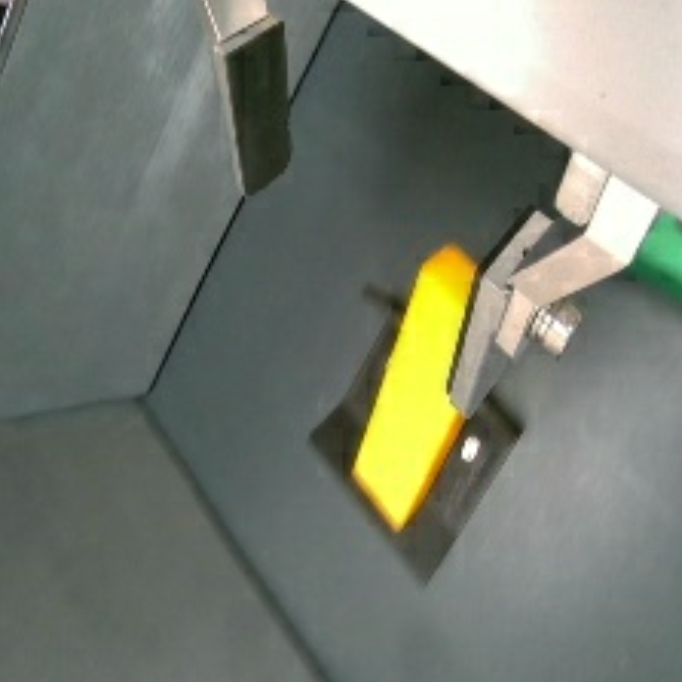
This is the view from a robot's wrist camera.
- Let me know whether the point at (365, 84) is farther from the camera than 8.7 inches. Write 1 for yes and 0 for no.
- 1
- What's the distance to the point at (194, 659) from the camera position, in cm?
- Approximately 38.7 centimeters.
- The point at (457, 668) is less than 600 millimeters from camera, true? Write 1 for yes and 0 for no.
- 1
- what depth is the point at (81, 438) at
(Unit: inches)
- Approximately 18.5 inches.
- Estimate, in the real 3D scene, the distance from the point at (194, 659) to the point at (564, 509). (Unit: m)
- Approximately 0.304 meters.
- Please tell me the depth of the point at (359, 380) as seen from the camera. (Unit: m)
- Approximately 0.391 meters.
